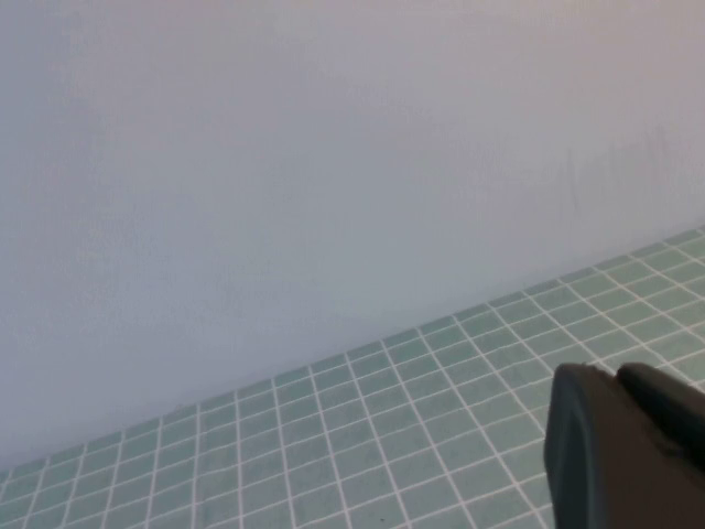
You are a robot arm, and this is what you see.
Input: I want to know how far the pale wall at [332, 165] is from the camera.
Output: 72.1cm
Input: Tell me how far it is between the surface at [436, 384] and the pale wall at [332, 165].
Output: 26.0cm
Input: The surface at [218, 186] is how far from the camera?
Output: 70.6cm
